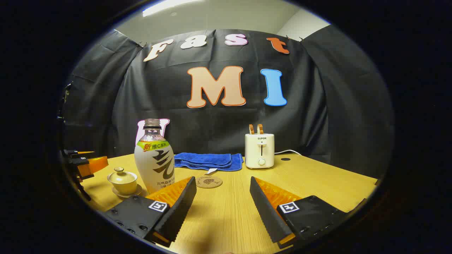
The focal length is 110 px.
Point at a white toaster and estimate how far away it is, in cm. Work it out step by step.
Pixel: (259, 149)
Endpoints: (244, 151), (274, 151)
Size in pixels = 274 - 244 = 30 px
True size ≈ 12.6 cm
Distance = focal length * true size / size in pixels = 110 * 12.6 / 30 = 46.2 cm
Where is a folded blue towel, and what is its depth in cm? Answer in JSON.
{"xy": [208, 160], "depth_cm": 57.5}
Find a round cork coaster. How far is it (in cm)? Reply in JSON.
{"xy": [208, 182], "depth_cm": 35.7}
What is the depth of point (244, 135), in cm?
73.2
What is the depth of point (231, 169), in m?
0.479
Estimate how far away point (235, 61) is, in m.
0.693
